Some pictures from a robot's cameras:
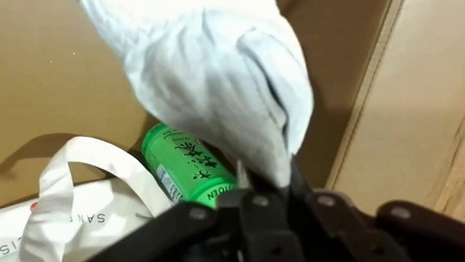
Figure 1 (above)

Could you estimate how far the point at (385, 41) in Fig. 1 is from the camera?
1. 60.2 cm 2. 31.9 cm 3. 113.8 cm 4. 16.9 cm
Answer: 2
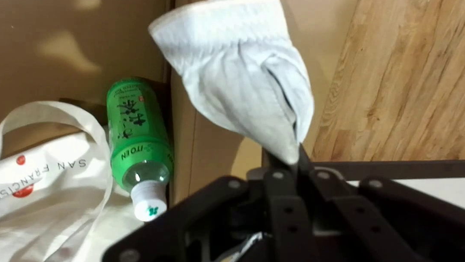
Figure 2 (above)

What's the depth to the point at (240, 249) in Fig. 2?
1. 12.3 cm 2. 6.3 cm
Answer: 1
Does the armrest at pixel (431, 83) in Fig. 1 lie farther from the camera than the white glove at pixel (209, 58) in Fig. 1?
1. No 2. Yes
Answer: 2
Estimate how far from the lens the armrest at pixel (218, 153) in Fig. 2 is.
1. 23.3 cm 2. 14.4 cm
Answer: 1
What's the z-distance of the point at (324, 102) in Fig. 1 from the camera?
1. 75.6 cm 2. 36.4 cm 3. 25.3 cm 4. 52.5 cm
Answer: 2
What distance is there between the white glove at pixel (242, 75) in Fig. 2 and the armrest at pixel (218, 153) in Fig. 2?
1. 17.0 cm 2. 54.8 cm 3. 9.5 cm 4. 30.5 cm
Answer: 3
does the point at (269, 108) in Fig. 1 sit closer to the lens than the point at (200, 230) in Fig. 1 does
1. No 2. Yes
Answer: 1
